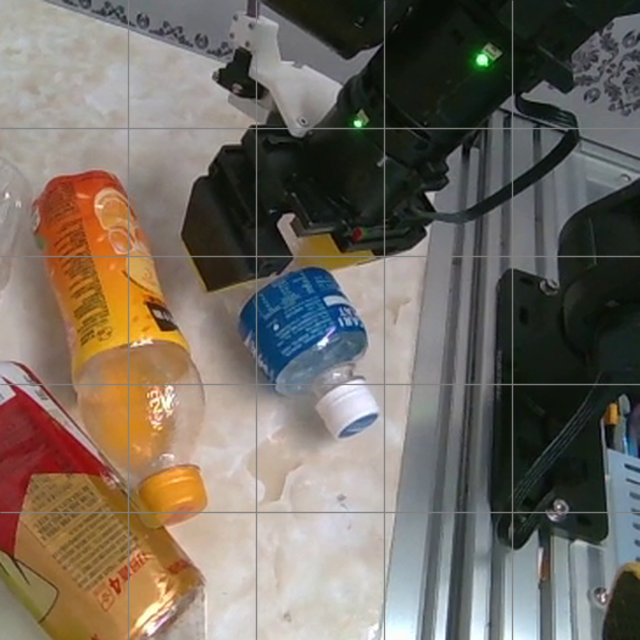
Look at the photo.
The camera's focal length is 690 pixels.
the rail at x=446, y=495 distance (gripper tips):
334 mm
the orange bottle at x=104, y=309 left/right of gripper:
Left
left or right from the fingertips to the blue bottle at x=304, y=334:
Right
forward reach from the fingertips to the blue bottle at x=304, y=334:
263 mm
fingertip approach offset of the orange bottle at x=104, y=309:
251 mm
